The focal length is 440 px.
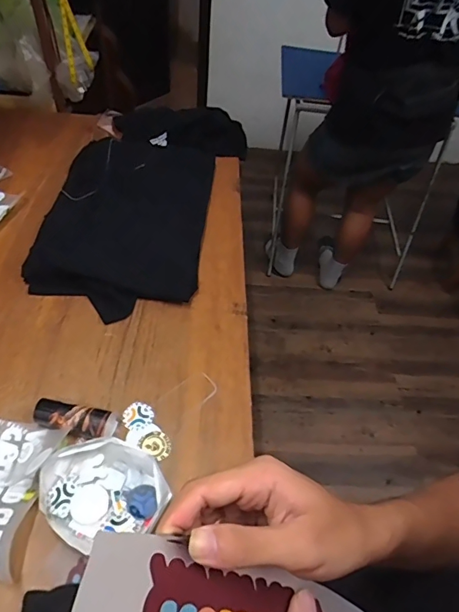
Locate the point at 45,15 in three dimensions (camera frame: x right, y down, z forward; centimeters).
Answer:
(-52.7, -83.2, 127.5)

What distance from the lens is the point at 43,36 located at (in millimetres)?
1305

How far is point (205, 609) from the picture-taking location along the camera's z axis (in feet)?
0.74

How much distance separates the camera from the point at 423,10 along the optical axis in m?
1.16

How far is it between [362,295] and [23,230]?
1.58m

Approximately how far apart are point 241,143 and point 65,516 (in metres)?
1.12

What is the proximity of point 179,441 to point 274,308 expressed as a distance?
1282 millimetres

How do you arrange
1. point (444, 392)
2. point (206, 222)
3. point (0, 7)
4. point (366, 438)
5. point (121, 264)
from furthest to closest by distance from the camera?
point (444, 392) → point (366, 438) → point (0, 7) → point (206, 222) → point (121, 264)

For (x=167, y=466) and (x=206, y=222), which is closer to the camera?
(x=167, y=466)

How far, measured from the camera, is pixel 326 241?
7.972 ft

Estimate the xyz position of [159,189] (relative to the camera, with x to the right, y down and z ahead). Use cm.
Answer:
(-19.2, -32.1, 122.4)

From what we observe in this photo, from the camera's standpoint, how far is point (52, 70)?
53.78 inches

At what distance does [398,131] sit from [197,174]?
0.66 meters

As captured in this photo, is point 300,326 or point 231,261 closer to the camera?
point 231,261

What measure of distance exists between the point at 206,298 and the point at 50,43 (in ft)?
3.13

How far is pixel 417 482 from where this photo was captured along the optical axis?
1.63 metres

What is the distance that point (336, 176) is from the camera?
5.895ft

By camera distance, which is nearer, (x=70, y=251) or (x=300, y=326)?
(x=70, y=251)

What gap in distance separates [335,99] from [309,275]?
2.870 feet

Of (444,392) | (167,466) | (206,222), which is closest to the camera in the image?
(167,466)

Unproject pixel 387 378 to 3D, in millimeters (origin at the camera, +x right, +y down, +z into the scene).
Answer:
(664, 305, 1870)

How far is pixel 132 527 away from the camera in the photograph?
2.250ft

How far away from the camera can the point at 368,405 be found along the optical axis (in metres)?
1.77
